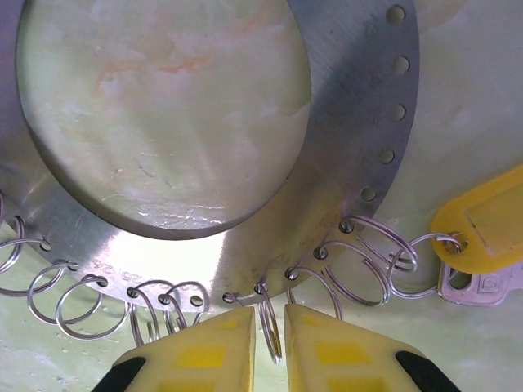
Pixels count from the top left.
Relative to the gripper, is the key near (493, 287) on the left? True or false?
false
